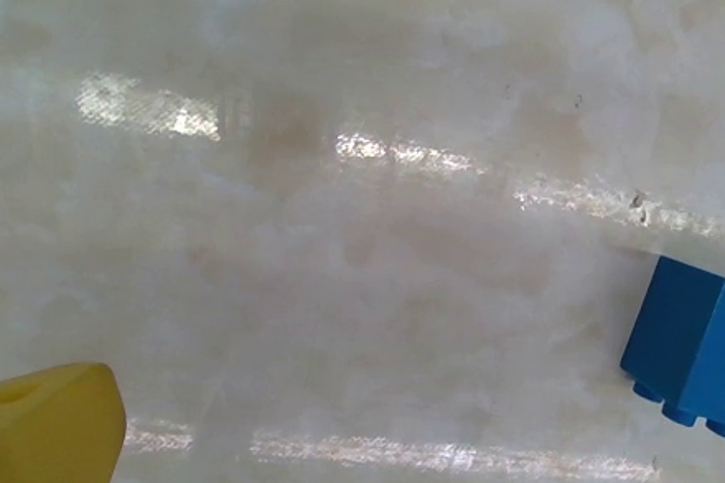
In this picture, the blue brick located at (714, 345) is left of the gripper or right?
Right
if the hand moves 1.5 inches straight ahead, does it still fall short of the blue brick located at (714, 345)
Answer yes or no.
Yes
